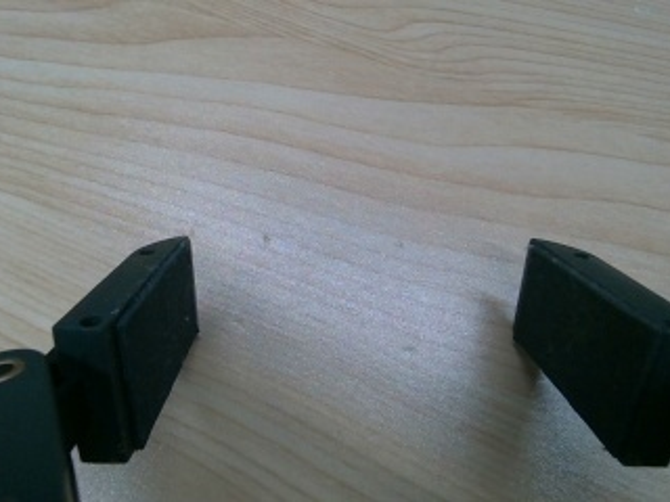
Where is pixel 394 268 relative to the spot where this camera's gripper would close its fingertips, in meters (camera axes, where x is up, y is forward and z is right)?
(0.003, 0.033, 0.014)

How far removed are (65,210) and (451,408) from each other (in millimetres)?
143

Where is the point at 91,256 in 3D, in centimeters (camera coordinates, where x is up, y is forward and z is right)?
(-0.2, 14.9, -8.2)

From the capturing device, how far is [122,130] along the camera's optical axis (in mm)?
170

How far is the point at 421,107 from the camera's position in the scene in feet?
0.565

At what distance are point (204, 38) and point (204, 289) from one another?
0.371 ft

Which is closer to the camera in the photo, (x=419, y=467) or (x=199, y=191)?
(x=419, y=467)

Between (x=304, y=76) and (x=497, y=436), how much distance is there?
14.3 centimetres

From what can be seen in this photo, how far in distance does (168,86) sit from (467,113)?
117 millimetres

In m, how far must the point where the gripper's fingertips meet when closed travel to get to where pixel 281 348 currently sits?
0.037

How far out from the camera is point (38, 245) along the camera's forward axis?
0.151 meters

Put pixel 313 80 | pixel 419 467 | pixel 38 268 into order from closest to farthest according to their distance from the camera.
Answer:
pixel 419 467, pixel 38 268, pixel 313 80

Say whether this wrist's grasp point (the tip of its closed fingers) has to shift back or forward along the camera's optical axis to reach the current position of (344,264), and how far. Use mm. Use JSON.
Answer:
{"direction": "forward", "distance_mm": 33}

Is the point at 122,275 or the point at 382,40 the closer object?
the point at 122,275

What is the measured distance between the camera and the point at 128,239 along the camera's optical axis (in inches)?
5.95

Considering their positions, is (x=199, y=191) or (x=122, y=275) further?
(x=199, y=191)

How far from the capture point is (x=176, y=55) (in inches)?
7.31

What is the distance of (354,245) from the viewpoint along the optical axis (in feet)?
0.488

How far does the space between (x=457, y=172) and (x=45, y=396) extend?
13.8 cm

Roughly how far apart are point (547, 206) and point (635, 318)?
8.9cm

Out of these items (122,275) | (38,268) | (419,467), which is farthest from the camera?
(38,268)

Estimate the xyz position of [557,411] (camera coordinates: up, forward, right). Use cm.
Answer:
(-4.4, 12.7, 6.2)

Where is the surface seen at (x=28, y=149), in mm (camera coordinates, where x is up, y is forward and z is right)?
(39, 167, -117)

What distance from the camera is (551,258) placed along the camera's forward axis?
0.309 feet

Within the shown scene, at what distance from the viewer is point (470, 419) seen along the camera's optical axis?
12.7 cm

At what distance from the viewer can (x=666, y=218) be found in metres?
0.153

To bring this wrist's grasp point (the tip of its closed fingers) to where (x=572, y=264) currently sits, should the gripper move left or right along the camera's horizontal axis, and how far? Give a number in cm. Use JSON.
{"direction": "right", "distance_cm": 4.2}
